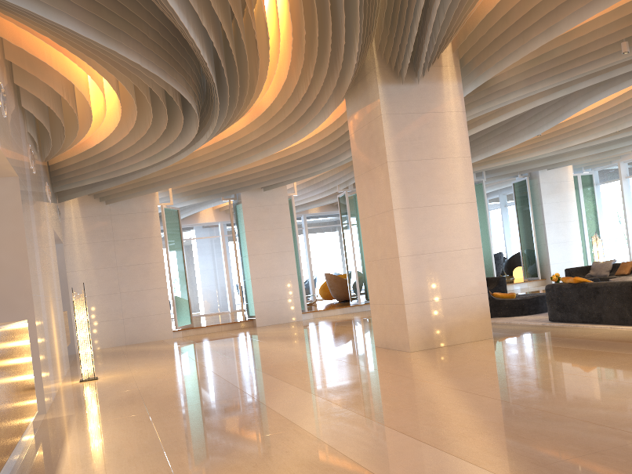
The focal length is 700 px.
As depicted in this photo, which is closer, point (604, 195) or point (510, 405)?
point (510, 405)

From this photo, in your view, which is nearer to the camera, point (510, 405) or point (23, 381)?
point (510, 405)

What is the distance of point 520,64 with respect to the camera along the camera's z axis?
1020 centimetres

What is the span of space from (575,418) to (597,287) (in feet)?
17.1

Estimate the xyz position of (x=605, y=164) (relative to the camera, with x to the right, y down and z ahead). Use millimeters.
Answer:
(9107, -2296, 21490)

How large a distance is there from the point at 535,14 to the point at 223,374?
5.82 m

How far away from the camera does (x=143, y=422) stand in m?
6.34

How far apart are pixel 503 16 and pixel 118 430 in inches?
244

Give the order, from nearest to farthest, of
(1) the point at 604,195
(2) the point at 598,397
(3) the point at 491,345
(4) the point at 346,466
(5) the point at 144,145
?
(4) the point at 346,466, (2) the point at 598,397, (3) the point at 491,345, (5) the point at 144,145, (1) the point at 604,195

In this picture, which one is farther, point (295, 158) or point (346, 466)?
point (295, 158)

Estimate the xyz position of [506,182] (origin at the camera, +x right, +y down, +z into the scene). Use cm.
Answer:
(681, -193, 2456)

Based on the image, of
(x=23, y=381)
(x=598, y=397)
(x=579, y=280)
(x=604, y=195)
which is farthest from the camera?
(x=604, y=195)

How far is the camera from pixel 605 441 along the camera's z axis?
382 cm

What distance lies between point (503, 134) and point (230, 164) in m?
6.02

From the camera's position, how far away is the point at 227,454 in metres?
4.73

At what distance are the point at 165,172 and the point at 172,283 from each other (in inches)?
139

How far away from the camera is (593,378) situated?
565 cm

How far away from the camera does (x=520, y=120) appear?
14.1 m

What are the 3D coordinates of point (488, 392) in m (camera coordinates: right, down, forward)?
(1.43, 1.29, 5.64)

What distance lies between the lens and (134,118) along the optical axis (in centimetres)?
1106

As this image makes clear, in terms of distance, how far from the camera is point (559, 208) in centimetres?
2109

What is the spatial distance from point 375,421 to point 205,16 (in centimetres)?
411

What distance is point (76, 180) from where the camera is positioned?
14.3m
